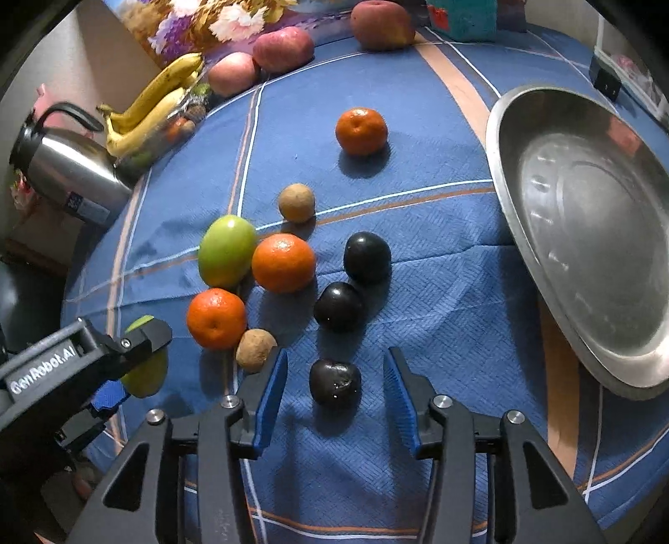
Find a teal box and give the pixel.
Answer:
(462, 15)

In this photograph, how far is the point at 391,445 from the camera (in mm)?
119

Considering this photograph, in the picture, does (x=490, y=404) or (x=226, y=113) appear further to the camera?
(x=226, y=113)

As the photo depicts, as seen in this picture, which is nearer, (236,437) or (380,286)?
(236,437)

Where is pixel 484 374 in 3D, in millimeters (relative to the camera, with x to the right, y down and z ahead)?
(80, 46, 113)

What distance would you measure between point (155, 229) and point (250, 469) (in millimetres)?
259

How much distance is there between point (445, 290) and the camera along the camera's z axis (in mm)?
131

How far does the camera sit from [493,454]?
0.059 meters

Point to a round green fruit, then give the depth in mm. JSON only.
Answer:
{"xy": [226, 250], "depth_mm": 150}

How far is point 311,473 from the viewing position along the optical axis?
0.127 m

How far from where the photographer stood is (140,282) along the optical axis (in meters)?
0.226

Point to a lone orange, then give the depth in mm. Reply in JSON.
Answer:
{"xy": [361, 130], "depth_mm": 145}

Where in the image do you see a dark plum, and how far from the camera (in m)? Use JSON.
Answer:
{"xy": [335, 383], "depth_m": 0.120}

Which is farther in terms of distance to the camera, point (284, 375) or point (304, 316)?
point (304, 316)

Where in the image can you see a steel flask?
[67, 167]

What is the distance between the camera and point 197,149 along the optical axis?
0.825ft

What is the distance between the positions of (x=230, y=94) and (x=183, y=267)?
0.254 m

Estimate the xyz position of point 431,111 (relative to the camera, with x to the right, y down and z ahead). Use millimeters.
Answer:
(78, -140, 158)

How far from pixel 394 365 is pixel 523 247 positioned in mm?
81

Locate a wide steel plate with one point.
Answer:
(586, 234)

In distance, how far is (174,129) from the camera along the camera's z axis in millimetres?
256

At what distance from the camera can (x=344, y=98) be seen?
191 millimetres

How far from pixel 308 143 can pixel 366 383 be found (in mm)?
184
